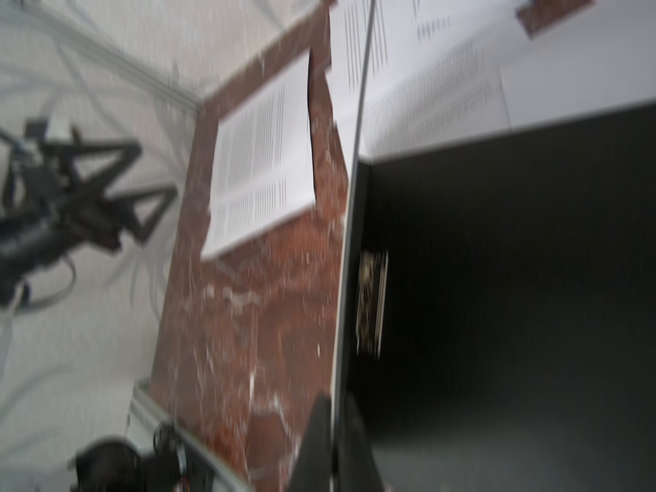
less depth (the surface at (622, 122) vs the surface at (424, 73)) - The surface at (622, 122)
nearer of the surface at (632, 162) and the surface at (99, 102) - The surface at (632, 162)
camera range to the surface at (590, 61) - 0.214 m
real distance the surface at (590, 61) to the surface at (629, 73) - 0.027 m
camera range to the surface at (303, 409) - 0.333 m
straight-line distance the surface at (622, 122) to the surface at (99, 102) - 0.923 m
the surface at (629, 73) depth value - 0.198 m
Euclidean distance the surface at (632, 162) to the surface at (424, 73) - 0.204 m
